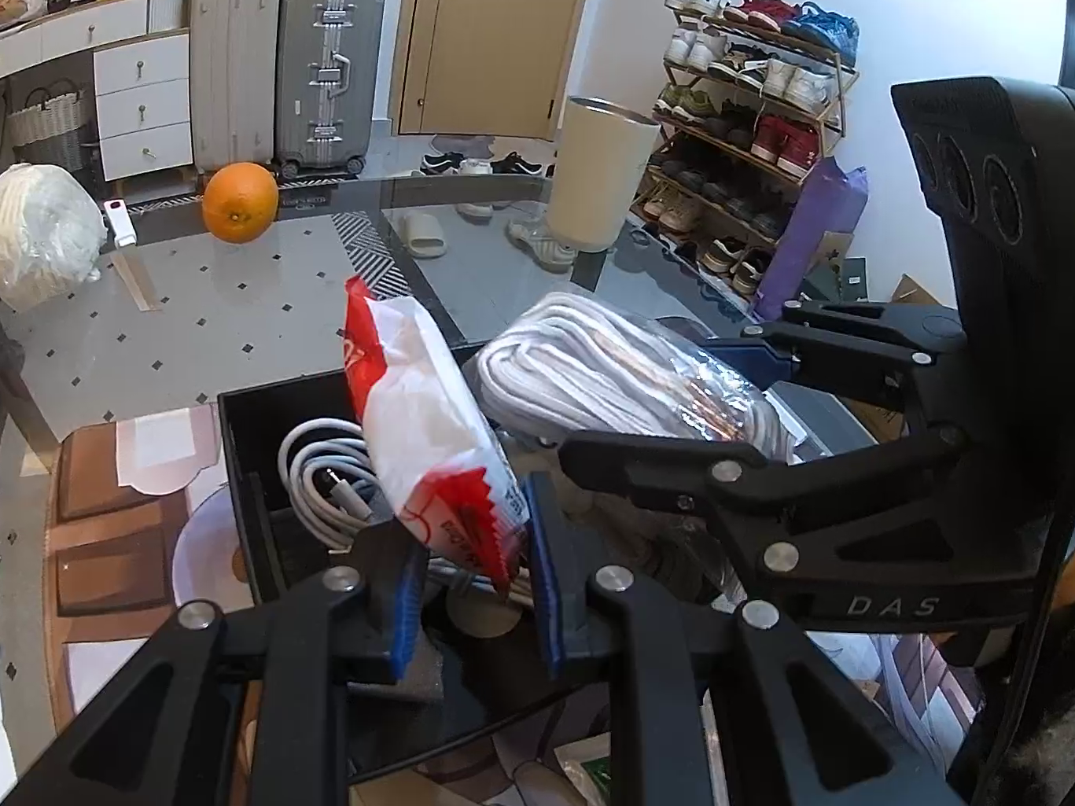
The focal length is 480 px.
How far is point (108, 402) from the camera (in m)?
0.210
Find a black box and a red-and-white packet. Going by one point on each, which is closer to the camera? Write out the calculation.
Black box: at (263, 467), depth ≈ 15.4 cm
Red-and-white packet: at (419, 414), depth ≈ 9.1 cm
Comparison: 9.1 < 15.4
Closer to the camera: red-and-white packet
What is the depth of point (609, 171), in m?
0.370
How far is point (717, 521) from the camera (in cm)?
9.6
